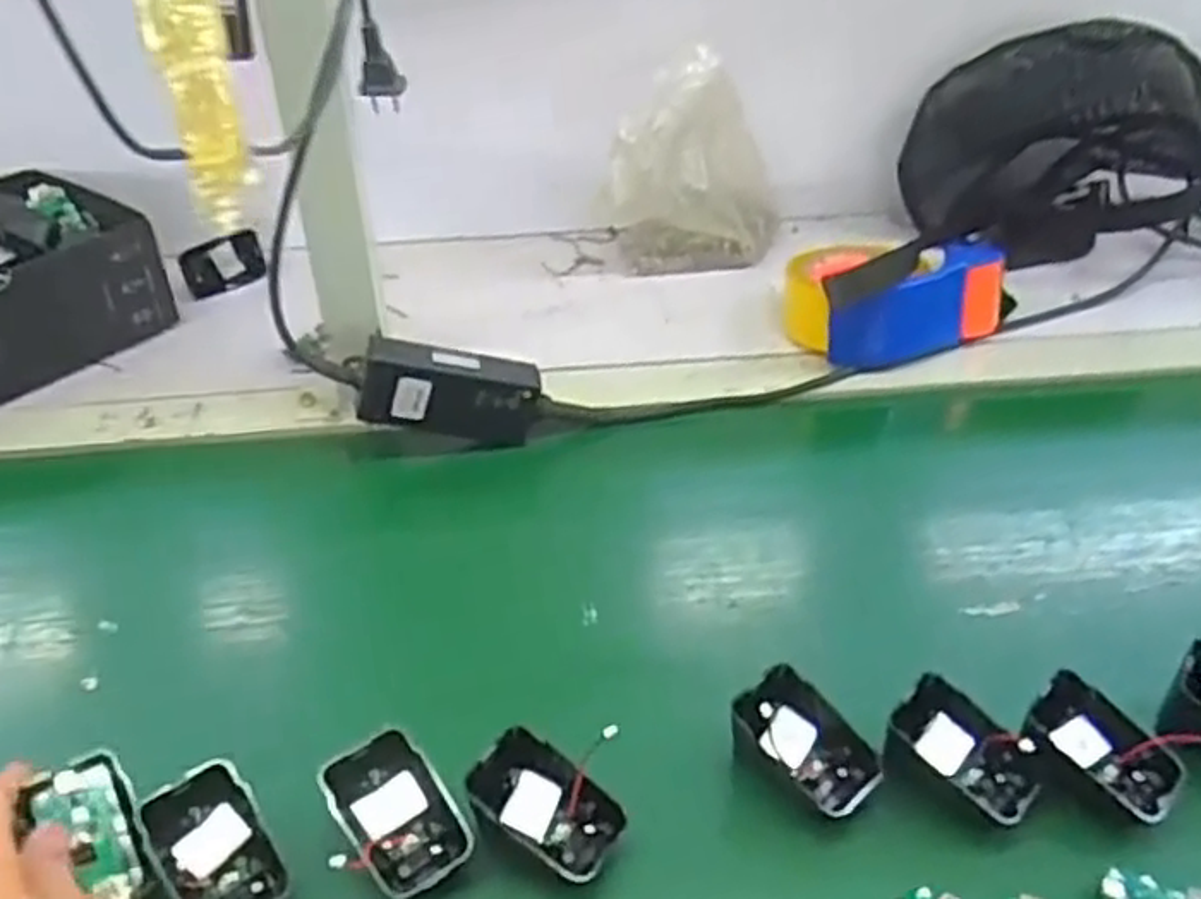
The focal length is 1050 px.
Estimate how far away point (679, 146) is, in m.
0.825
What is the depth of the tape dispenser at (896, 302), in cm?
78.5
